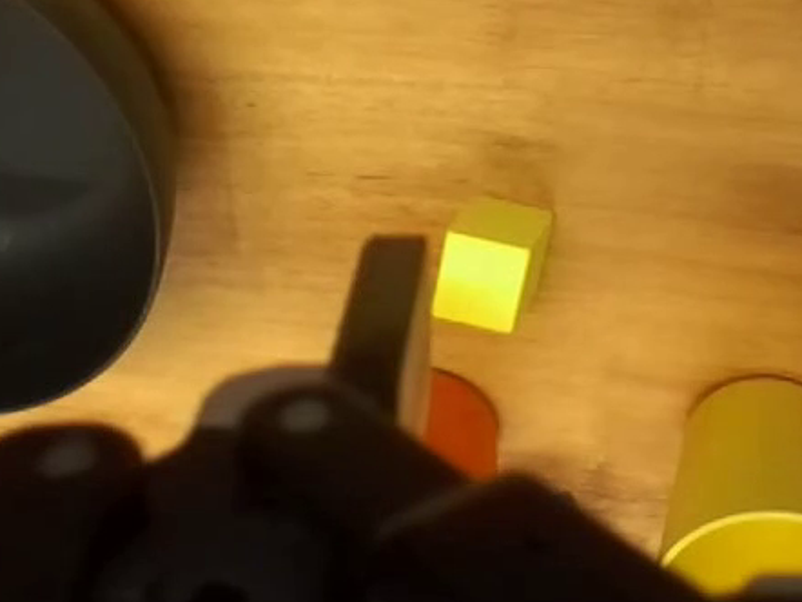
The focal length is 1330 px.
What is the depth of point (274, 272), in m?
0.481
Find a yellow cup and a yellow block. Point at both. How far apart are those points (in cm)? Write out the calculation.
Yellow cup: pixel (770, 504), depth ~ 39.6 cm
Yellow block: pixel (496, 242), depth ~ 43.0 cm
Difference in the image plane ~ 11.2 cm
Depth difference = 43.0 - 39.6 = 3.4 cm
Distance = sqrt(difference in the image plane**2 + depth difference**2) = sqrt(11.2**2 + 3.4**2) = 11.7 cm
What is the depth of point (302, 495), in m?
0.105
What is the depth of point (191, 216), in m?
0.475
